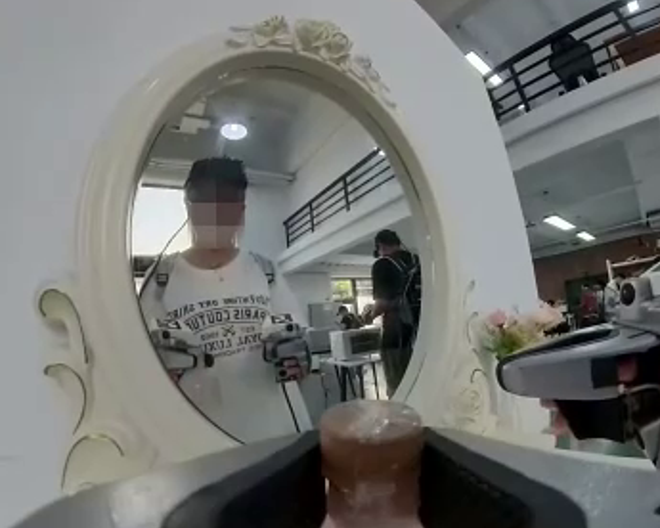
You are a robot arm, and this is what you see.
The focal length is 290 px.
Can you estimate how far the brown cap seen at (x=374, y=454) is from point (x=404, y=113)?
around 57.7cm
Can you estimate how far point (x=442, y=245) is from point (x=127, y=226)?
around 46.8cm
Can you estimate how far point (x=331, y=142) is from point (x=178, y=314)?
around 35.8cm
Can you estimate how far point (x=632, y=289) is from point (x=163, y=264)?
around 43.0cm
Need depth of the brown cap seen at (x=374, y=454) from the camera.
around 7.5cm
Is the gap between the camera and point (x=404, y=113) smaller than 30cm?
nope
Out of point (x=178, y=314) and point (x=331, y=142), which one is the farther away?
point (x=331, y=142)
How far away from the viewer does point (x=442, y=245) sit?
around 49.9cm
